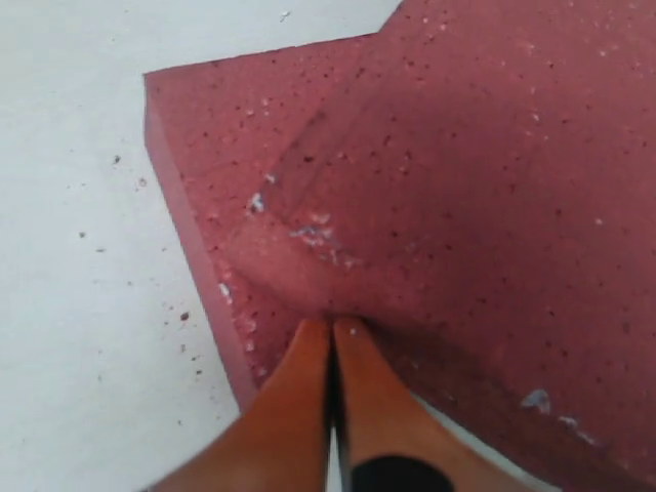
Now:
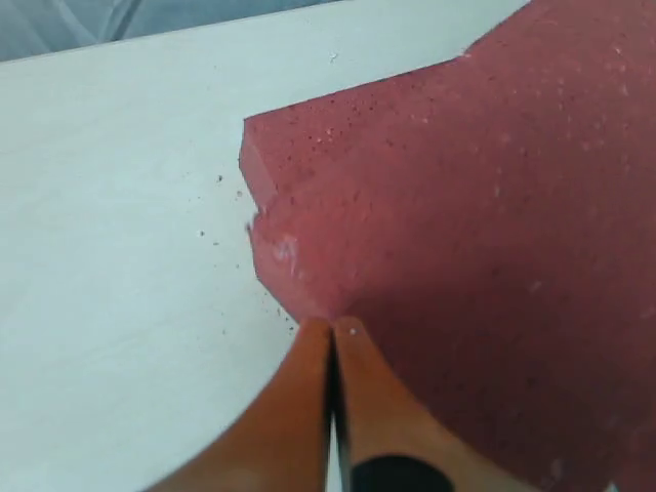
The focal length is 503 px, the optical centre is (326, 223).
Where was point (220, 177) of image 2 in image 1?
[117, 157]
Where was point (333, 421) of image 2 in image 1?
on the gripper
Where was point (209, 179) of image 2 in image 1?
[103, 159]
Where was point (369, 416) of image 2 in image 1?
on the gripper
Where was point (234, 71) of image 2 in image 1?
[151, 19]
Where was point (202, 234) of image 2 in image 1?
[82, 236]
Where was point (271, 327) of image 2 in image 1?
[173, 371]
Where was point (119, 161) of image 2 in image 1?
out of view
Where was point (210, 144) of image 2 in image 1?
[108, 112]
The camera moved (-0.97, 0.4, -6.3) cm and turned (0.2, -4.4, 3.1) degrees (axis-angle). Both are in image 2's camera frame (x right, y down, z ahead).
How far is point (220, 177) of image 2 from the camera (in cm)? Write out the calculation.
Same point in image 1: (117, 157)
Lens distortion: small
With the camera's turn undone = (117, 157) rotated by (-0.2, 4.4, -3.1) degrees = (158, 171)
Parallax in x = 158 − 220 = -62 px
Pixels from centre = 158 − 326 = -168 px
Depth = (focal length × move right − pixels from centre × move ahead) ÷ parallax = (503 × (-0.97) − (-168) × (-6.3)) ÷ (-62) = (-487.91 − 1058.4) ÷ (-62) = -1546.31 ÷ (-62) = 24.9 cm
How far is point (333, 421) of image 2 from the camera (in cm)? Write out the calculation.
Same point in image 1: it moves with the camera, so can't triangulate
Depth by eye ≈ 10.3 cm
